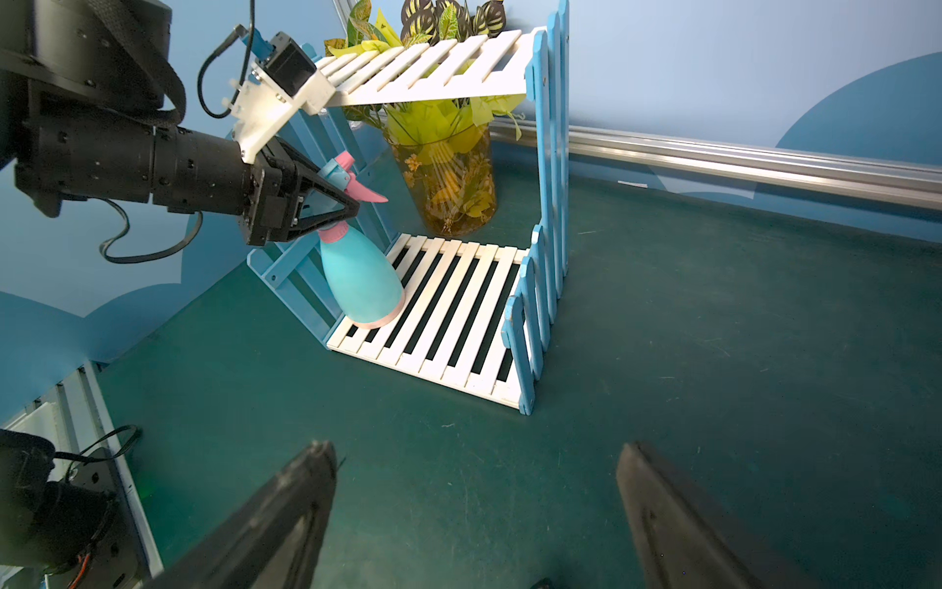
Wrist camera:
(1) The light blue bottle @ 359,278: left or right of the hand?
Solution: Left.
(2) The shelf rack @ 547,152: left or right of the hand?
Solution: Right.
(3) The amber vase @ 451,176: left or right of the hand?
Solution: Left.
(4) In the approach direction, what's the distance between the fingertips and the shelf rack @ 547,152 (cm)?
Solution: 21.8 cm.
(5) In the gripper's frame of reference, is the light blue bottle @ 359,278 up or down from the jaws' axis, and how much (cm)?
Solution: 8.8 cm down.
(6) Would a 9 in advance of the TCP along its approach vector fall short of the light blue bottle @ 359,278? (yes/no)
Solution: Yes.
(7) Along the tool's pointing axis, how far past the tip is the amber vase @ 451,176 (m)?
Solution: 0.438 m.
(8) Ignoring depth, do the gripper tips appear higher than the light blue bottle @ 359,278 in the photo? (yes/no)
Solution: No.
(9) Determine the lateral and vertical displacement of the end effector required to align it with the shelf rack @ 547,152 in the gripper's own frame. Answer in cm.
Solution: 6.1 cm right, 5.8 cm up.
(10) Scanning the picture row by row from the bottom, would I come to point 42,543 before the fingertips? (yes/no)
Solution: Yes.
